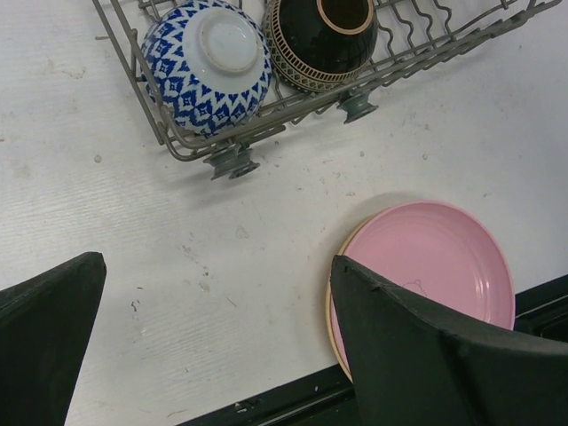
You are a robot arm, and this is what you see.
How distant is the tan plate at x=366, y=221 from the gripper fingertips?
A: 14.2 cm
B: 24.8 cm
C: 43.4 cm
D: 75.9 cm
B
How distant is the pink plate at x=423, y=243 from the gripper fingertips?
A: 51.8 cm
B: 31.6 cm
C: 19.3 cm
D: 11.8 cm
B
How distant is the blue-white bowl at x=204, y=49 from the gripper fingertips?
A: 19.5 cm
B: 11.3 cm
A
